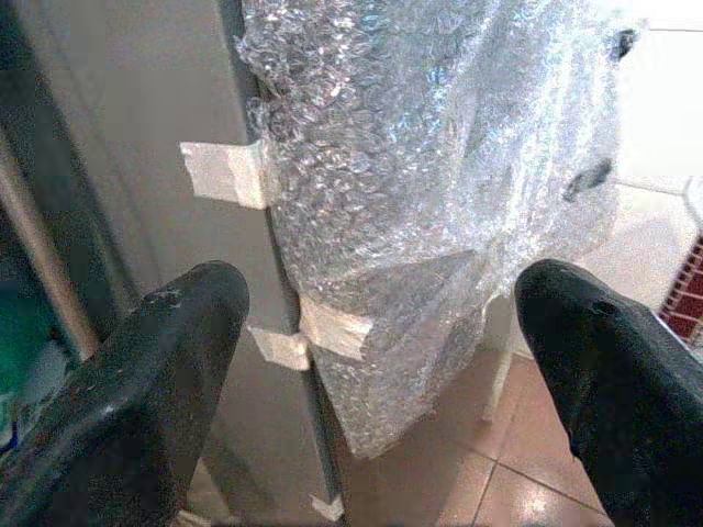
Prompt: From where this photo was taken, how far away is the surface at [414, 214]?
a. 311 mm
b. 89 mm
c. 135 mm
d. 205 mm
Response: d.

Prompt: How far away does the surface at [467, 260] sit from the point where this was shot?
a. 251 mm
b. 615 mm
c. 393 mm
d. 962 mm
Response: a.

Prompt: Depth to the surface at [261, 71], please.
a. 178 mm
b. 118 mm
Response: a.

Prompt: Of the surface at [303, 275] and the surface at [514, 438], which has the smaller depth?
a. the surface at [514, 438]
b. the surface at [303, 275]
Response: b.

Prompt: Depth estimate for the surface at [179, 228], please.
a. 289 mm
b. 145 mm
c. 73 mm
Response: a.

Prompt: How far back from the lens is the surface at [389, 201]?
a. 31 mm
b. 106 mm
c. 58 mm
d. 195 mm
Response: d.

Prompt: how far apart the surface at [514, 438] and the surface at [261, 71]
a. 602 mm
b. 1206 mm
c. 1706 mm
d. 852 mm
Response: d.

